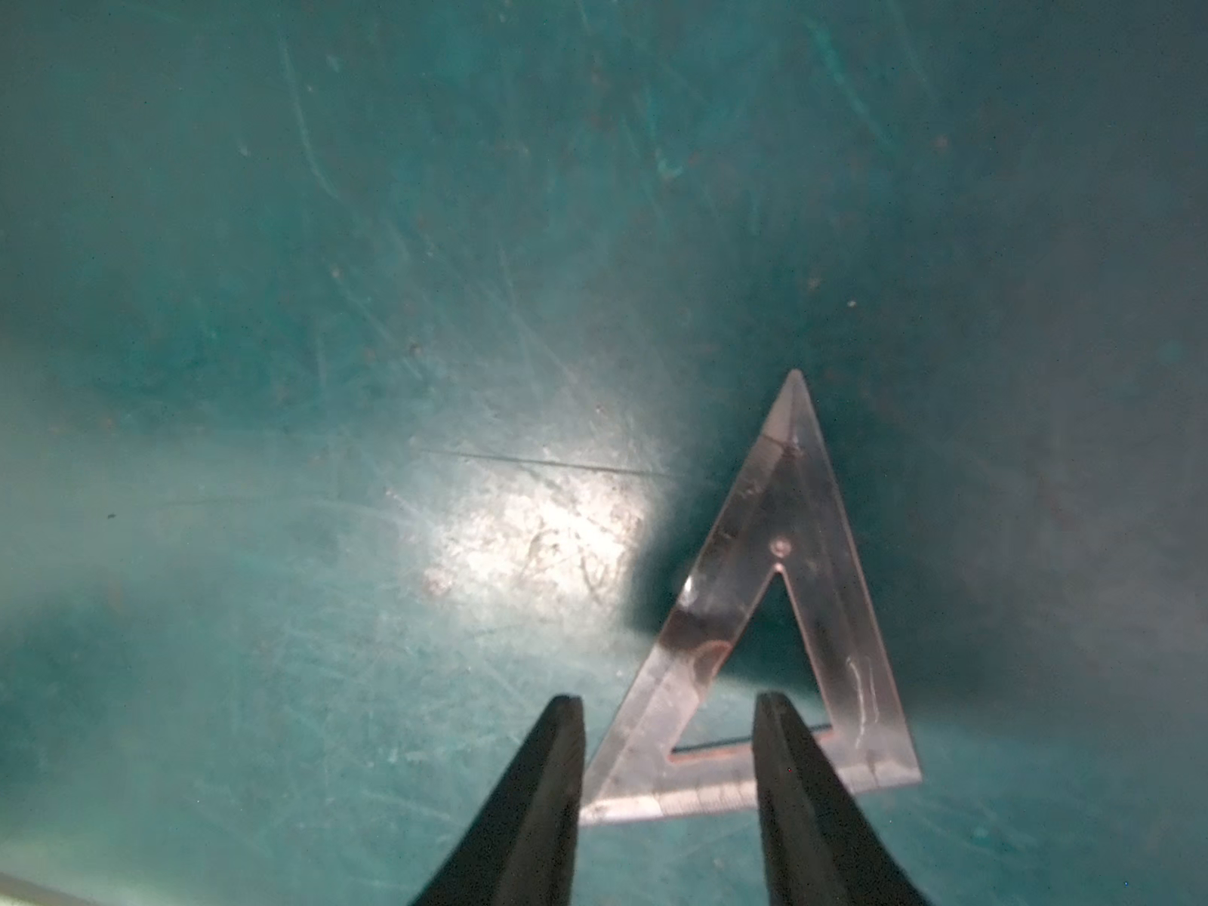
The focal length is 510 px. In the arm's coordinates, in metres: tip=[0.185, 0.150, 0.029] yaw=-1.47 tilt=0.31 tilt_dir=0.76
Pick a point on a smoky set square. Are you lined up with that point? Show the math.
Smoky set square: pixel (781, 495)
Where the gripper would land: (675, 648)
Offset right in the image ≈ 0.023 m
Offset up in the image ≈ 0.037 m
Image right, in the arm's axes = (cos(yaw), sin(yaw)) = (cos(-1.47), sin(-1.47)) = (0.101, -0.995)
Image up, in the arm's axes = (-sin(yaw), cos(yaw)) = (0.995, 0.101)
Move = offset right * image right + offset up * image up = 0.023 * (0.101, -0.995) + 0.037 * (0.995, 0.101) = (0.039, -0.019) m
Target = tip + move = (0.185, 0.150) + (0.039, -0.019) = (0.224, 0.131) m
Distance to move = sqrt(0.039^2 + (-0.019)^2) = 0.043 m
Lined up (within 0.02 m)? 0.043 >= 0.02, so no
